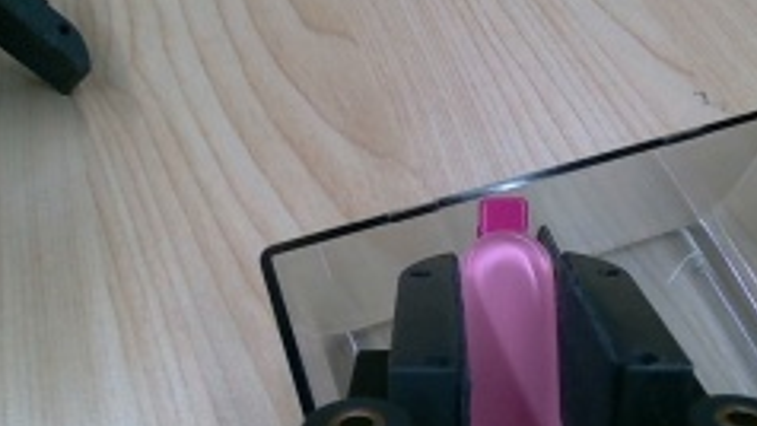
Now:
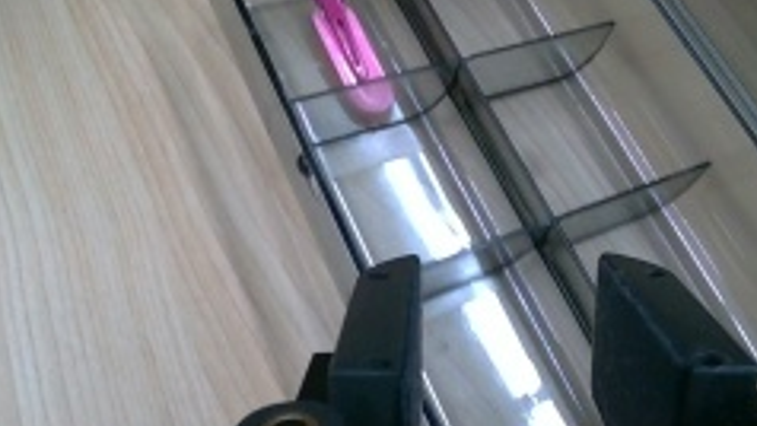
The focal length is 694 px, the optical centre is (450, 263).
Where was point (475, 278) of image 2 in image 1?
out of view
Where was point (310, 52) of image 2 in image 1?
hidden
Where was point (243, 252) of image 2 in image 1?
out of view
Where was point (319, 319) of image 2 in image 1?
out of view
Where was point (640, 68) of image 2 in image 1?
out of view
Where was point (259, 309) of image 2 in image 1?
out of view
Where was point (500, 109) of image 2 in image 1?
out of view
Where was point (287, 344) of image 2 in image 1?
out of view
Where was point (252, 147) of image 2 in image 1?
out of view
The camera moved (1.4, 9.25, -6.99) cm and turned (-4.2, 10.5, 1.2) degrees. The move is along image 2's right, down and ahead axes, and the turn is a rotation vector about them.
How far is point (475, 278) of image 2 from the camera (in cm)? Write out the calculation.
Match in image 1: out of view, so can't triangulate
Estimated depth ≈ 21.1 cm
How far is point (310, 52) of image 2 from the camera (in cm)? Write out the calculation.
Match in image 1: hidden, so can't triangulate
Estimated depth ≈ 23.3 cm
